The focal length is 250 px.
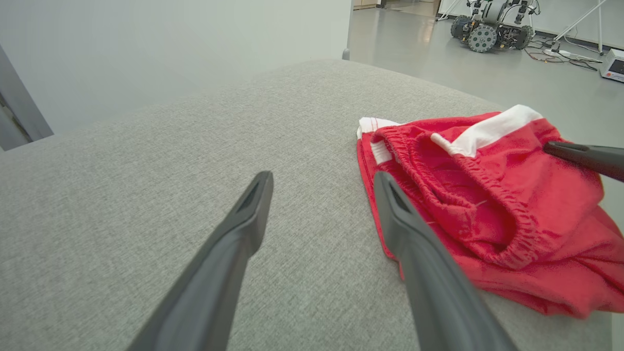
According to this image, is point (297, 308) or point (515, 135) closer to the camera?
point (297, 308)

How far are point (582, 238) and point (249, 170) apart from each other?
234 mm

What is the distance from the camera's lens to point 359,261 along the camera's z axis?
15.1cm

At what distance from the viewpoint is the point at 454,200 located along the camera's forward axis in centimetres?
16.1

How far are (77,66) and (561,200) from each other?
0.701 m

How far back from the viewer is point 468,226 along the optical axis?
151mm

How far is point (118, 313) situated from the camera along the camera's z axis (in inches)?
4.72

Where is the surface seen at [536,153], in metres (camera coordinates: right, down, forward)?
(0.183, -0.018, 0.196)

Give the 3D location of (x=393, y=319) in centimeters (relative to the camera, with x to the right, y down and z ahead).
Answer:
(4.2, 7.4, 12.9)

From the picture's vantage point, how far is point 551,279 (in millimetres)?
138

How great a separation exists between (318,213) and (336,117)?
14.2 centimetres

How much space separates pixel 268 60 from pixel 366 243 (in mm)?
728

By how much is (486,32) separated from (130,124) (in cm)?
263.7

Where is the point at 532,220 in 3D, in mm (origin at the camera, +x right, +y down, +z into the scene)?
(127, 26, 140)

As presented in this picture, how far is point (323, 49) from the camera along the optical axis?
35.97 inches

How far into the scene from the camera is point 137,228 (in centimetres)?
15.6

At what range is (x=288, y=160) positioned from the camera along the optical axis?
21.5 cm

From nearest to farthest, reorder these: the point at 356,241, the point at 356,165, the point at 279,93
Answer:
the point at 356,241 → the point at 356,165 → the point at 279,93

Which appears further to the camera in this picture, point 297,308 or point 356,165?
point 356,165

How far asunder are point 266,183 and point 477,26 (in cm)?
272.1

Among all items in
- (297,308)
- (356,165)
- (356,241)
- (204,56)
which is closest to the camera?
(297,308)

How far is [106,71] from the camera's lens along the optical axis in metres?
0.478

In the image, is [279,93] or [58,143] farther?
[279,93]
